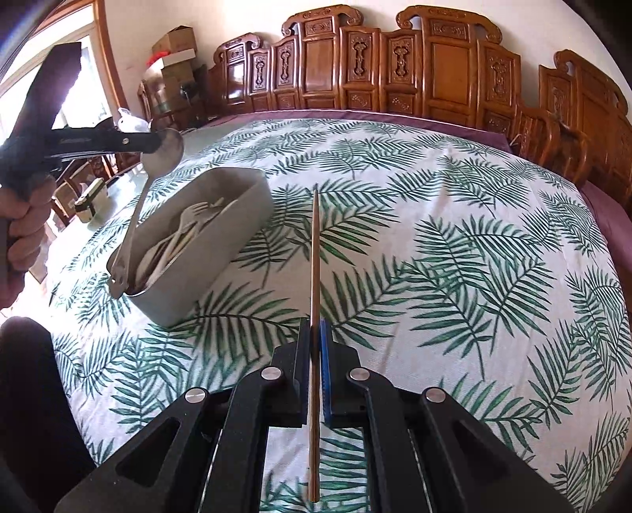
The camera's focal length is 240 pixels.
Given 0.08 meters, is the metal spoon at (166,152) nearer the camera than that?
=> Nope.
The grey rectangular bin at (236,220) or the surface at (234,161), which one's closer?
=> grey rectangular bin at (236,220)
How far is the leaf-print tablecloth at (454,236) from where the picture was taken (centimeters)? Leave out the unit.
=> 23.2
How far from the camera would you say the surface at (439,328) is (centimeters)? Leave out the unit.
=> 17.0
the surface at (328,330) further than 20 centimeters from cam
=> Nope.
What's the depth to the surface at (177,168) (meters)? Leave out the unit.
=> 0.516
